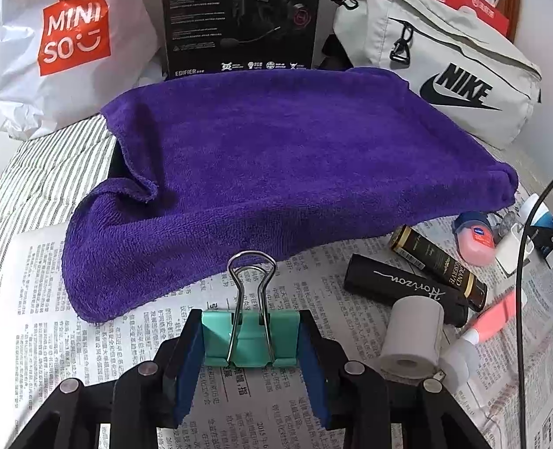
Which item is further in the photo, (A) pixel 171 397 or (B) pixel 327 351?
(B) pixel 327 351

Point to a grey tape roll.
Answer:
(413, 338)

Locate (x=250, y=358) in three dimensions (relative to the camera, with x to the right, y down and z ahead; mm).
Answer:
(-10, 57, 104)

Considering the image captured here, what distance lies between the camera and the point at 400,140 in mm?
253

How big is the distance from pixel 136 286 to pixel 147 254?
0.065ft

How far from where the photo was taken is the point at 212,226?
118 mm

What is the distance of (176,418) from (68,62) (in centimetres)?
32.4

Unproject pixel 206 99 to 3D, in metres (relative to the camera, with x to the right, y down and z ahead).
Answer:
(-0.069, -0.130, 0.251)

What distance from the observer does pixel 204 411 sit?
92mm

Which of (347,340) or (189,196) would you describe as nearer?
(347,340)

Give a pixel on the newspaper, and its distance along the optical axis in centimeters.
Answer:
(79, 317), 10.9 centimeters

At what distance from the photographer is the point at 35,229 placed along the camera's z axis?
141 millimetres

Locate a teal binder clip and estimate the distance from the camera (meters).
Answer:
[250,338], 0.102 meters

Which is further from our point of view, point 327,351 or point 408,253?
point 408,253

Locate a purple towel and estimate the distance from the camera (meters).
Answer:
[275, 172], 0.191 meters

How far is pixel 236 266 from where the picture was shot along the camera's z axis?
138 millimetres

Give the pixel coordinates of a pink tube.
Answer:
[491,317]

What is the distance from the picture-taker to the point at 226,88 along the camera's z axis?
0.256 metres

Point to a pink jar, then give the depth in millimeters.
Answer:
[473,238], 153 millimeters

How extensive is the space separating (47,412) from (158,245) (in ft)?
0.277

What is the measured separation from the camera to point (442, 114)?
257mm

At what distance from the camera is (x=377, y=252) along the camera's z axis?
0.521 feet

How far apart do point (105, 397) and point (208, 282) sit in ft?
0.274
